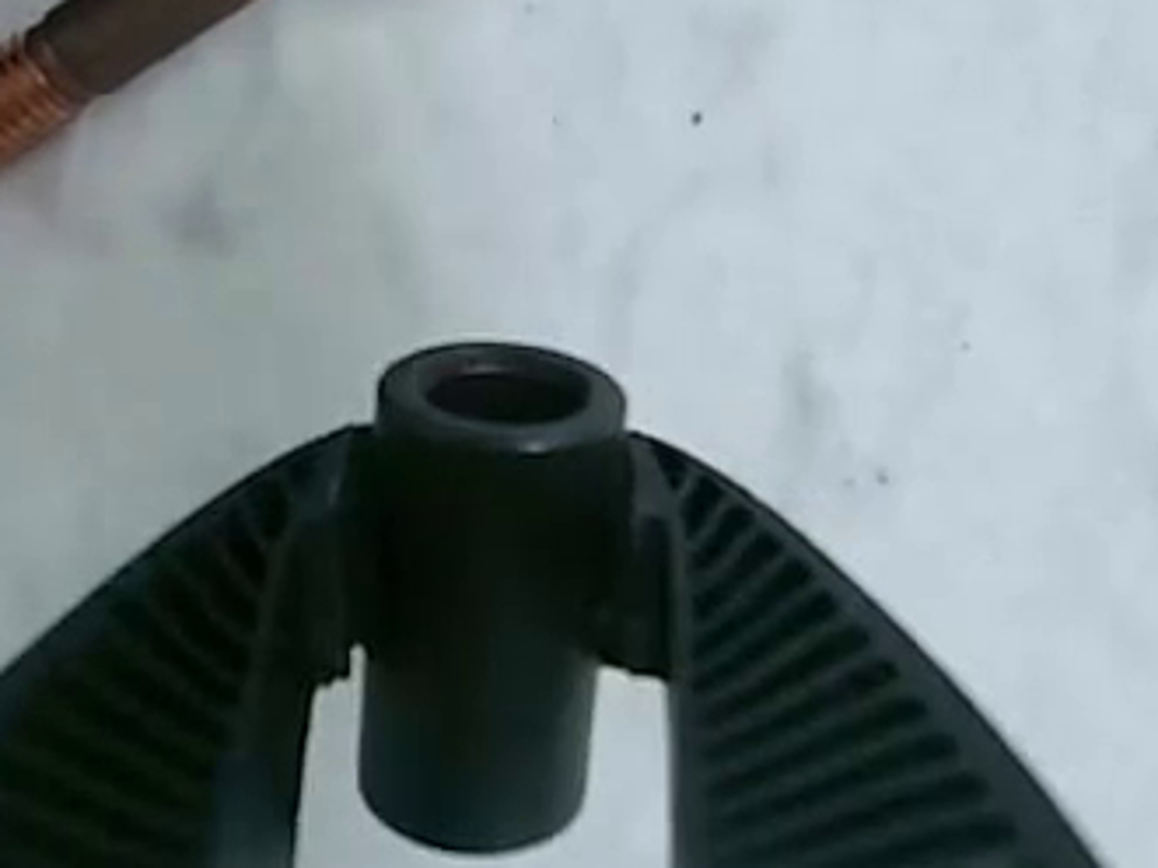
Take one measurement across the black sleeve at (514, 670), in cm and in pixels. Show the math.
Real size: about 4.1 cm
Endpoints: (514, 344), (514, 852)
Size in pixels = 852 - 344 = 508 px
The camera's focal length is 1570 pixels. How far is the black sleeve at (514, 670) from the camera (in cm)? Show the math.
Depth = focal length * real size / size in pixels = 1570 * 4.1 / 508 = 12.7 cm
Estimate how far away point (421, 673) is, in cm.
12.3
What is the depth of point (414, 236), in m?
0.159
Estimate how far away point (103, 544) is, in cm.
16.0
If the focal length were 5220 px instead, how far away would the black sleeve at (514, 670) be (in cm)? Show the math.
Depth = focal length * real size / size in pixels = 5220 * 4.1 / 508 = 42.1 cm
